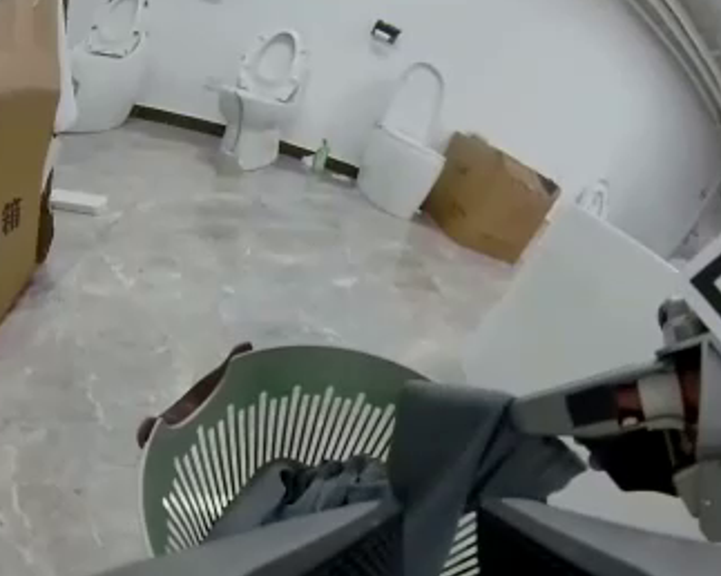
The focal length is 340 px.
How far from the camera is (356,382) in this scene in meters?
0.40

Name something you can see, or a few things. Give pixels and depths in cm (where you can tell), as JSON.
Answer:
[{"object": "dark grey cloth", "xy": [440, 454]}, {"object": "green slatted basket", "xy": [199, 445], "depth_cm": 30.5}]

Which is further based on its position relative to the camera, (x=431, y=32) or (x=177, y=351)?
(x=431, y=32)

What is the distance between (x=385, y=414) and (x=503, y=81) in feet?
8.83

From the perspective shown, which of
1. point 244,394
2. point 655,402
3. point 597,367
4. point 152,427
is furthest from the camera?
point 597,367

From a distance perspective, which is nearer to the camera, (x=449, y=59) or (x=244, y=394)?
(x=244, y=394)

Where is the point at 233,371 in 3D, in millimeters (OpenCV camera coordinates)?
(-125, 78, 320)

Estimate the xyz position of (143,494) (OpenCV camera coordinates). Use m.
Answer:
(-0.150, 0.127, 0.186)

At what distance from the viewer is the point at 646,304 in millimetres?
448

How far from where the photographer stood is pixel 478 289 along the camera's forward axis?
155.5 cm

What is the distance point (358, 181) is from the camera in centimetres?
236.6

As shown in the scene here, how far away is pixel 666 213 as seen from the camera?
298.3 centimetres

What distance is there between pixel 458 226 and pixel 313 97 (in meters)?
1.30

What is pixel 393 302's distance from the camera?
1.14m

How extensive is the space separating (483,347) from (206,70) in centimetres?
236.2

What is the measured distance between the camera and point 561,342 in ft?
2.02

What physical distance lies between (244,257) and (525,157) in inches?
97.87

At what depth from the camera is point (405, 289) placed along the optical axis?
126.1 cm
